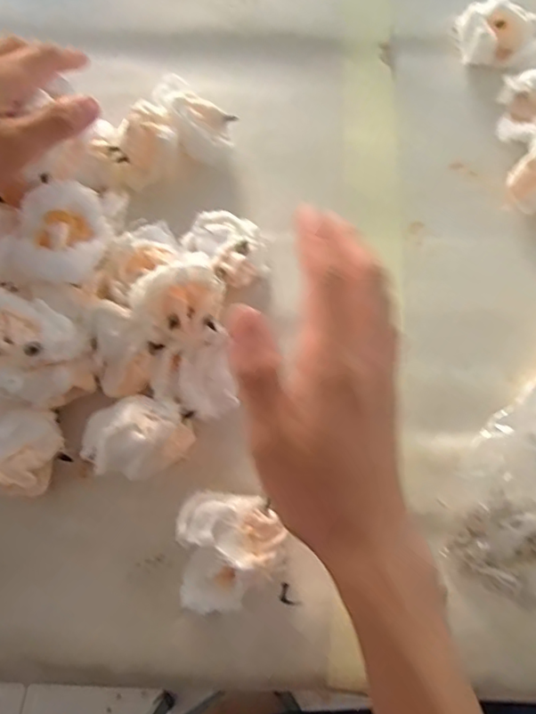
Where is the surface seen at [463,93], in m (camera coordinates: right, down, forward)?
(0.159, -0.214, 0.450)

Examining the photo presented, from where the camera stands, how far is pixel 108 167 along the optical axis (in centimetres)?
40.3

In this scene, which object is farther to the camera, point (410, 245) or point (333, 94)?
point (333, 94)

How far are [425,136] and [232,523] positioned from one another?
32.4 centimetres

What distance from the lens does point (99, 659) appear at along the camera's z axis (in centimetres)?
32.6

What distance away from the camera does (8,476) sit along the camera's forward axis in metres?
0.328

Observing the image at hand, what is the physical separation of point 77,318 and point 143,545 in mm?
144

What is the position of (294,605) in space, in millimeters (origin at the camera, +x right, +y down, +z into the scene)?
(15, 143, 334)

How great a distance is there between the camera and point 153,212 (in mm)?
423

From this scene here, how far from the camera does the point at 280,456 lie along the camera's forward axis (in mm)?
255

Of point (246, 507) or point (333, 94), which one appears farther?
point (333, 94)

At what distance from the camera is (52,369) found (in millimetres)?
334

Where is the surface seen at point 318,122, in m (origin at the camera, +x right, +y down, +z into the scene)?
(0.040, -0.189, 0.447)

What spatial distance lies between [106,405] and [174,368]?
49mm

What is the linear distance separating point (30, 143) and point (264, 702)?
527 mm

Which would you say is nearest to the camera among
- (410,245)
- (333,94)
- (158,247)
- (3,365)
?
(3,365)

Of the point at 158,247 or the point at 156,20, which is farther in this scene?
the point at 156,20

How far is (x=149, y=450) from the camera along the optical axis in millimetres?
327

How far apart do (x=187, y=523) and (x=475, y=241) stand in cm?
27.9

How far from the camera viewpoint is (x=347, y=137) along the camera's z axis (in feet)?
1.452

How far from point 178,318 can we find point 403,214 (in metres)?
0.191

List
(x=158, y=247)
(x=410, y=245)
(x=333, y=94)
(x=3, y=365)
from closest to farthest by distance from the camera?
(x=3, y=365), (x=158, y=247), (x=410, y=245), (x=333, y=94)

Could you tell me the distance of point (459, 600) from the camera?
13.12 inches
